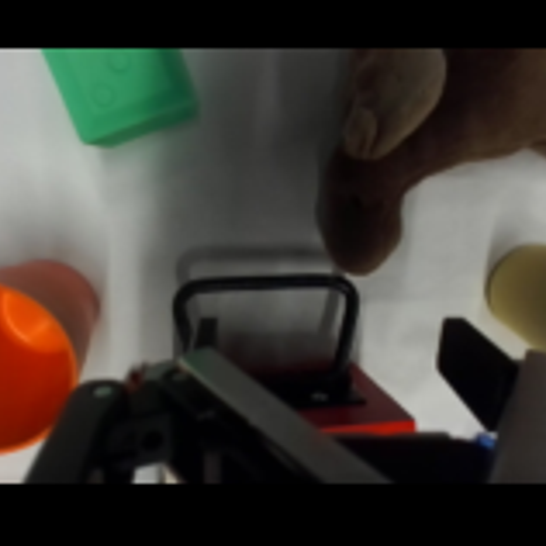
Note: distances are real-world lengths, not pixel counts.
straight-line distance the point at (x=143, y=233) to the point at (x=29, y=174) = 7.0 cm
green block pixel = (x=122, y=91)
